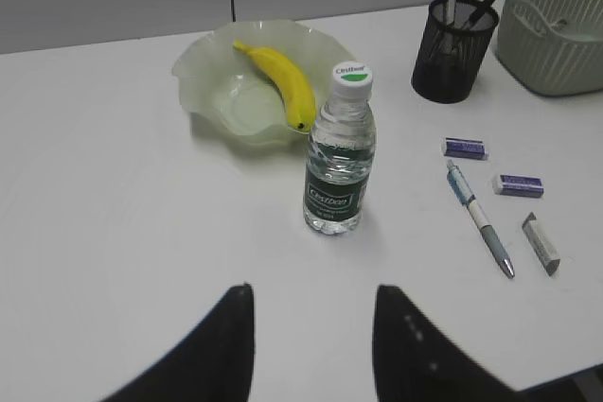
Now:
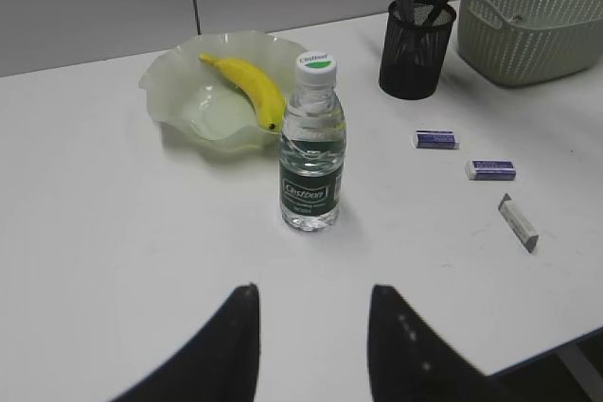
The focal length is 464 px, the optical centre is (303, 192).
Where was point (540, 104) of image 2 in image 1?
[577, 117]
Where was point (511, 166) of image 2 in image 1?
[539, 183]
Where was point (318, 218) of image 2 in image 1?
[340, 223]
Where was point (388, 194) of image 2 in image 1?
[411, 202]
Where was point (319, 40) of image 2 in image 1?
[354, 31]
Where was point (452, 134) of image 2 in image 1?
[481, 144]
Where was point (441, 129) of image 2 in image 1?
[471, 137]
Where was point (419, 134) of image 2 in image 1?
[448, 142]
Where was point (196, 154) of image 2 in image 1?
[223, 145]
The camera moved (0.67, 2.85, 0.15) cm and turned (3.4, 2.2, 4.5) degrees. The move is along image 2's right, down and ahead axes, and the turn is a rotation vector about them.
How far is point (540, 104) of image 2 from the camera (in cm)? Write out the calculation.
In image 1: (577, 117)
Lens distortion: small
With the camera's turn undone = (577, 117) rotated by (-3.4, -2.2, -4.5) degrees = (546, 126)
Shift in y = 126 - 104 = 22 px
Pixels from centre = 126 - 192 = -66 px
Depth = (focal length × move down - pixels from centre × move ahead) / shift = (464 × 2.85 - (-66) × 0.15) / 22 = (1322.4 - (-9.9)) / 22 = 1332.3 / 22 = 60.6 cm
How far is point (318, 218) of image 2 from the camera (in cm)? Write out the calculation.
In image 1: (340, 223)
Lens distortion: small
With the camera's turn undone = (340, 223) rotated by (-3.4, -2.2, -4.5) degrees = (326, 248)
Shift in y = 248 - 218 = 30 px
Pixels from centre = 248 - 192 = 56 px
Depth = (focal length × move down - pixels from centre × move ahead) / shift = (464 × 2.85 - 56 × 0.15) / 30 = (1322.4 - 8.4) / 30 = 1314 / 30 = 43.8 cm
